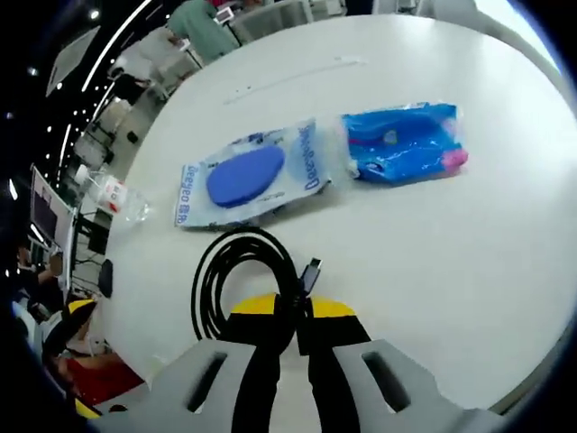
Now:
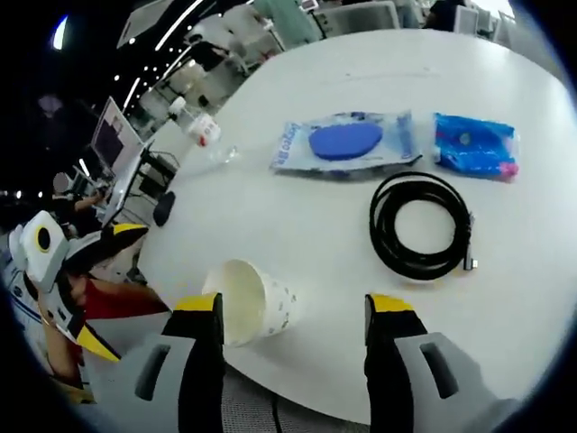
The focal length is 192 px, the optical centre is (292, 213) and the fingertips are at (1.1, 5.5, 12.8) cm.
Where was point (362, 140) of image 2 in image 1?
[261, 172]
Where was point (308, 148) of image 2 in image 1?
[207, 195]
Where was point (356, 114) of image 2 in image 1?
[254, 136]
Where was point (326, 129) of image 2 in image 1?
[224, 165]
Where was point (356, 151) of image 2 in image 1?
[254, 189]
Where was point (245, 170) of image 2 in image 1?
[157, 231]
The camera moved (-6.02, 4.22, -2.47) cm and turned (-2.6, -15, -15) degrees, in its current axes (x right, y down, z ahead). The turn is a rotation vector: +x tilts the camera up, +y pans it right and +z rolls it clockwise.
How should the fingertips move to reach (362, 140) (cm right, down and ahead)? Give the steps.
Same point in image 1: (261, 172)
Lens distortion: too large to triangulate
Estimated depth ~ 22.6 cm
Right of the camera ~ 9.2 cm
Down from the camera ~ -9.6 cm
From the fingertips = (right, down, depth) - fingertips = (9.2, -9.6, 22.6) - (1.1, 5.5, 12.8) = (8.1, -15.1, 9.8) cm
Is that point where the fingertips would close? no
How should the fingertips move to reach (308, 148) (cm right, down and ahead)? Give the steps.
Same point in image 1: (207, 195)
Lens distortion: too large to triangulate
Estimated depth ~ 27.3 cm
Right of the camera ~ 2.4 cm
Down from the camera ~ -9.7 cm
From the fingertips = (right, down, depth) - fingertips = (2.4, -9.7, 27.3) - (1.1, 5.5, 12.8) = (1.3, -15.2, 14.5) cm
Is that point where the fingertips would close? no
